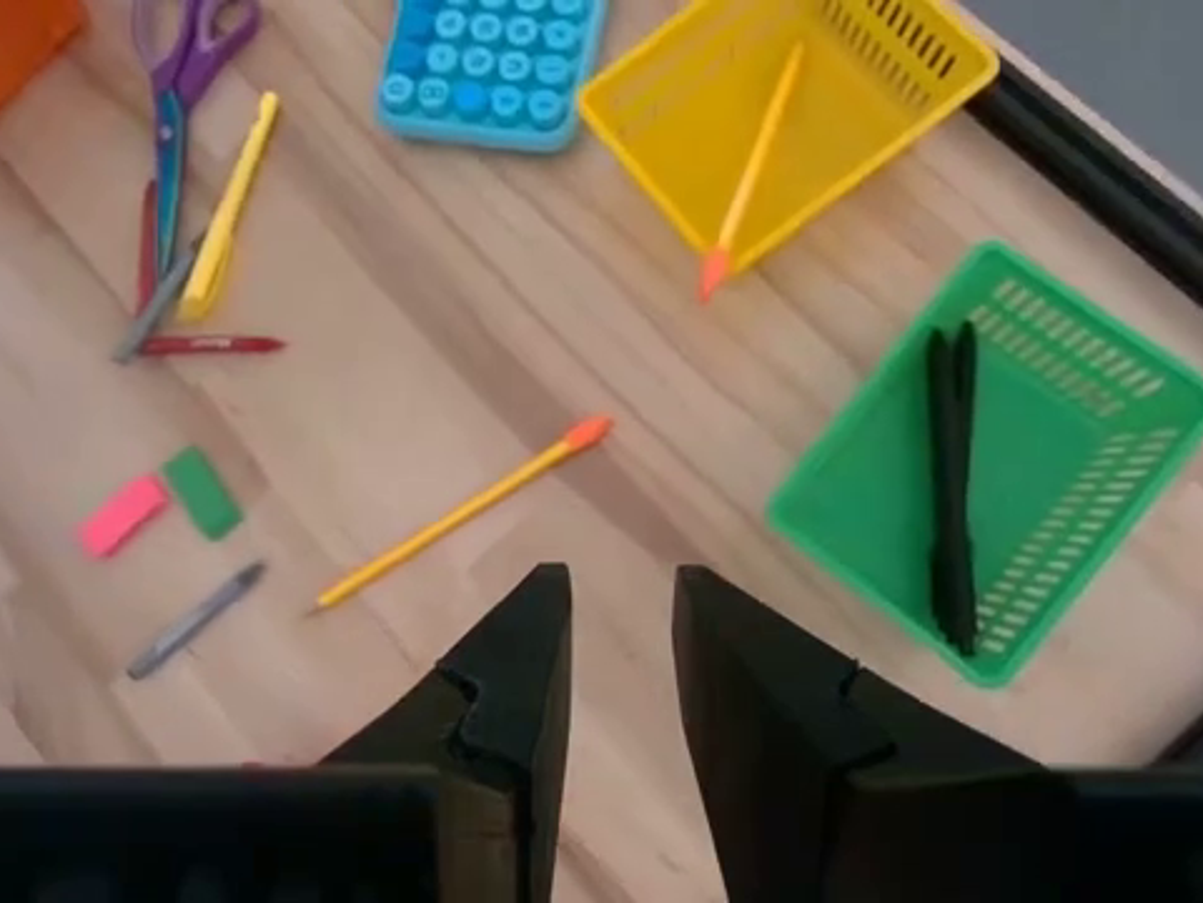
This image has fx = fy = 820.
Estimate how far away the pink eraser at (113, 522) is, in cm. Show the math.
Real size ≈ 5.3 cm
Opposite edges: (86, 546), (162, 481)
Apparent size = √((162 − 86)² + (546 − 481)²) = 100 px
Distance from the camera = focal length × real size ÷ apparent size = 820 × 5.3 ÷ 100 = 43.5 cm
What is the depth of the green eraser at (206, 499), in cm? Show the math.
Real size ≈ 5.1 cm
Opposite edges: (176, 455), (229, 531)
Apparent size = √((229 − 176)² + (531 − 455)²) = 93 px
Distance from the camera = focal length × real size ÷ apparent size = 820 × 5.1 ÷ 93 = 45.0 cm
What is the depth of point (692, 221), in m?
0.411
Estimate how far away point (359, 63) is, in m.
0.455
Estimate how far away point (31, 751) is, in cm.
41.9
